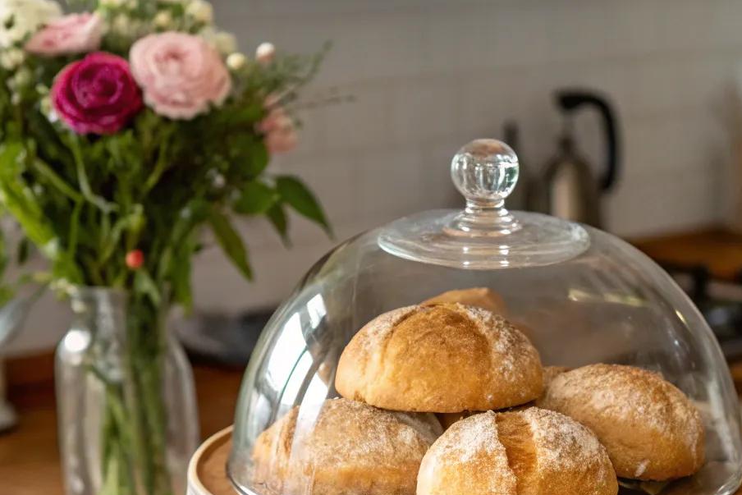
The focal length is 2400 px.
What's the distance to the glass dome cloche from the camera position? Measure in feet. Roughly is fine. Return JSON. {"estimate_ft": 4}
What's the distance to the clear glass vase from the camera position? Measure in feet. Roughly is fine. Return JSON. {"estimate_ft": 5}
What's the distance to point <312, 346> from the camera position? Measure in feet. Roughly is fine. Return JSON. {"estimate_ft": 4}
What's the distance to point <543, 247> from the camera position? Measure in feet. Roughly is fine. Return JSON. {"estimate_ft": 4}
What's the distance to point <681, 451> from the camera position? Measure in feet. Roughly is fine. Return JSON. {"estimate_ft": 4}
